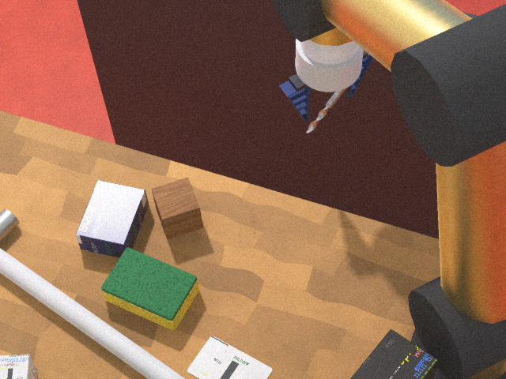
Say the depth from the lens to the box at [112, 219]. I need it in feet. 4.8 feet
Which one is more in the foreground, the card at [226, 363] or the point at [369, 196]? The card at [226, 363]
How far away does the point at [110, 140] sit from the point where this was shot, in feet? 7.6 feet
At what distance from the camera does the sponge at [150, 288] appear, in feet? 4.6 feet
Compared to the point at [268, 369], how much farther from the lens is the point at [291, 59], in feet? 1.1 feet
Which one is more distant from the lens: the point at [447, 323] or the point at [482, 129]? The point at [447, 323]
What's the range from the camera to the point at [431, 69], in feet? 3.1 feet
